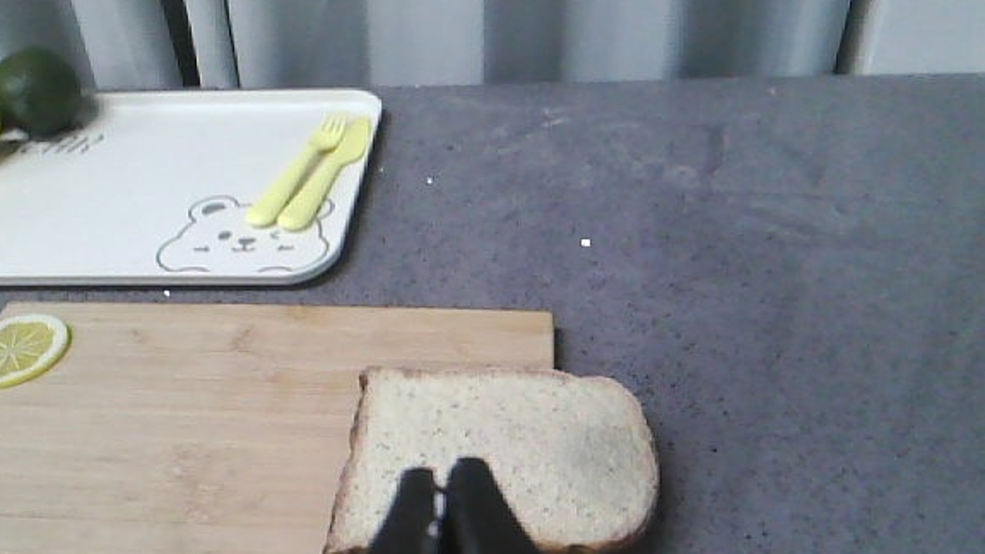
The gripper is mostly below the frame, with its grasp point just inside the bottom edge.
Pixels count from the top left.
[request] How far past the fingertips, in the pointing direction, is the bread? (Unit: centimeters) No need to be exact.
[reply] 23
[request] By how much, and which way, is the bread off to the side of the gripper? (Unit: centimeters) No need to be exact.
[reply] right by 5
